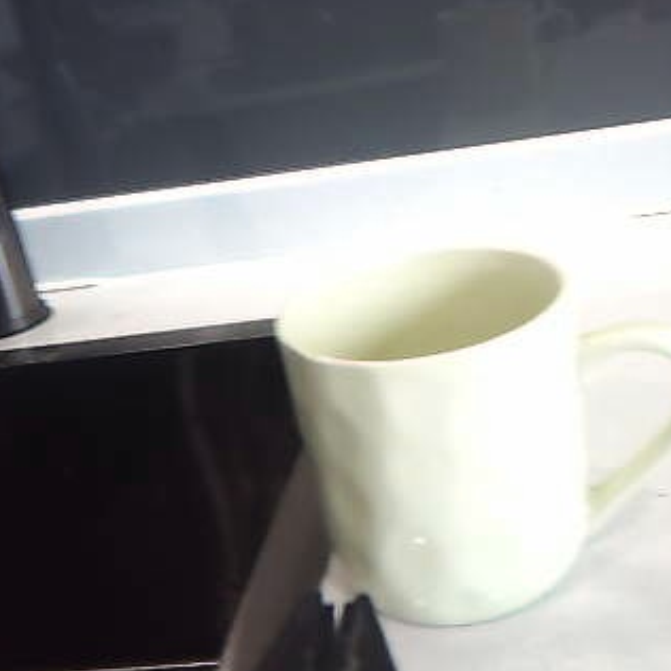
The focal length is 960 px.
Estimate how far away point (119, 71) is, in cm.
61.9
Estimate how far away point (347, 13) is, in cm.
59.7
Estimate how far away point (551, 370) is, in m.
0.268
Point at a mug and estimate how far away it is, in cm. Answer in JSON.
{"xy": [432, 364], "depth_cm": 24.9}
